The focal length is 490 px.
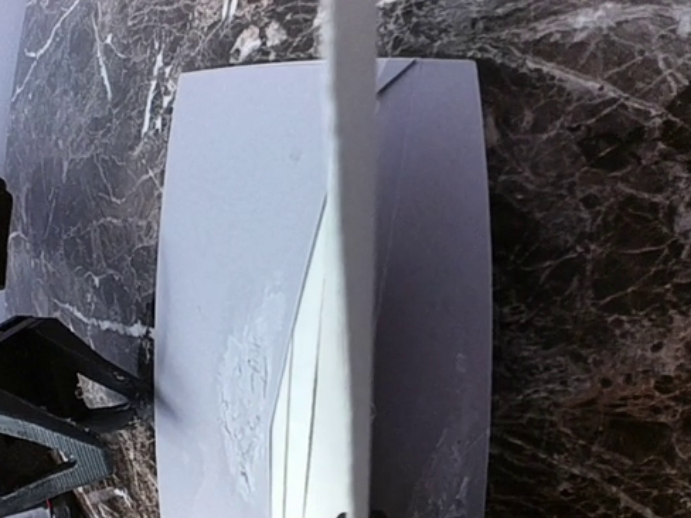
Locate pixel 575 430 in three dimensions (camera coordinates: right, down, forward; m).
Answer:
(0.047, 0.035, 0.087)

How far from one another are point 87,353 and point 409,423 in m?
0.16

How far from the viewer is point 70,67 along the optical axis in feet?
0.95

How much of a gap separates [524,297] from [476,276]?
0.01 metres

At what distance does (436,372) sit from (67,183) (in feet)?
0.93

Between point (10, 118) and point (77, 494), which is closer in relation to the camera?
point (77, 494)

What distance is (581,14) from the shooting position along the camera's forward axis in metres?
0.08

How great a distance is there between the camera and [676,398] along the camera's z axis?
0.242ft

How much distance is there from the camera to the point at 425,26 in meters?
0.11

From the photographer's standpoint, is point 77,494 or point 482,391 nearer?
point 482,391

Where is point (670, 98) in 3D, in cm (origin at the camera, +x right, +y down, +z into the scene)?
(6.0, -3.1, 7.2)

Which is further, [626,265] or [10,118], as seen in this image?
[10,118]

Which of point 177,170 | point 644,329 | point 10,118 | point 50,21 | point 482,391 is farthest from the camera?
point 10,118

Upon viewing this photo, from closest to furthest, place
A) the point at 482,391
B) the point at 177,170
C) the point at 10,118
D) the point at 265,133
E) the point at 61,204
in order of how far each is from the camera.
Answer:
the point at 482,391 → the point at 265,133 → the point at 177,170 → the point at 61,204 → the point at 10,118

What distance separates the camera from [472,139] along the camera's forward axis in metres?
0.10

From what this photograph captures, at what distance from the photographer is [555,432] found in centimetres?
9.0

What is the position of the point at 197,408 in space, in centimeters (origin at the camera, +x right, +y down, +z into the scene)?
(-5.8, 5.8, 17.8)

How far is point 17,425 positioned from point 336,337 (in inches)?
5.25

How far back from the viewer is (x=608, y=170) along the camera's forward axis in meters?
0.08

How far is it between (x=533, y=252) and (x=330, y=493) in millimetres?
90

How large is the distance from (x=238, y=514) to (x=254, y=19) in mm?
180

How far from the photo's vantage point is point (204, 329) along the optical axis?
171 mm

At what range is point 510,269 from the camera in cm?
9.7
